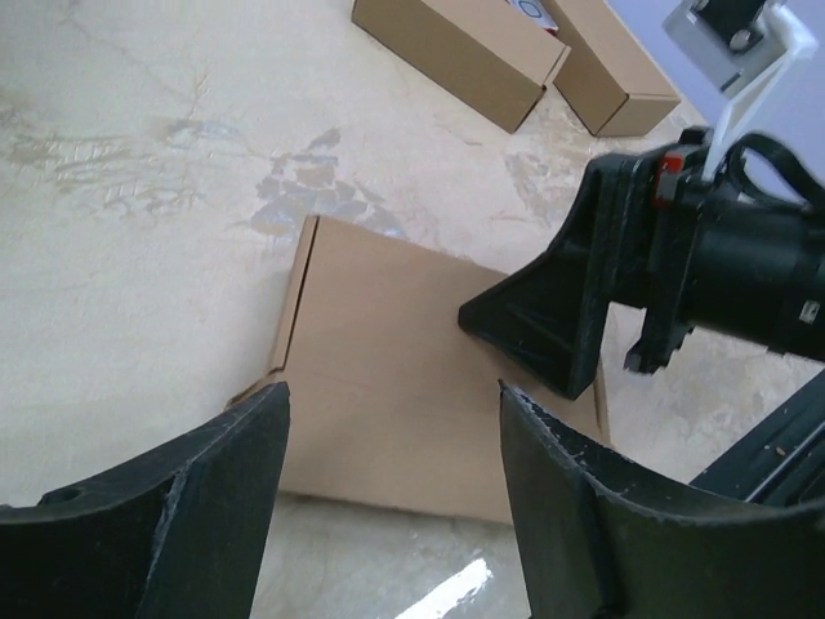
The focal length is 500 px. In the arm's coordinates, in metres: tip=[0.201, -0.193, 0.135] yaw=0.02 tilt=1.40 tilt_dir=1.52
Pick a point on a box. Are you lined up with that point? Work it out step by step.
Box: pixel (393, 390)
Going straight down, the gripper lands at: (330, 464)
Gap right in the picture ≈ 0.027 m
Gap up in the picture ≈ 0.036 m
Picture right, in the arm's axes = (cos(yaw), sin(yaw)) = (cos(0.02), sin(0.02)) = (1.000, 0.020)
Picture up, in the arm's axes = (-sin(yaw), cos(yaw)) = (-0.020, 1.000)
Move = gap right × picture right + gap up × picture up = 0.027 × (1.000, 0.020) + 0.036 × (-0.020, 1.000) = (0.026, 0.037) m
New position = tip + move = (0.201, -0.193) + (0.026, 0.037) = (0.227, -0.156) m
Distance to move = √(0.026² + 0.037²) = 0.045 m
Lined up (within 0.02 m)? 0.045 ≥ 0.02, so no
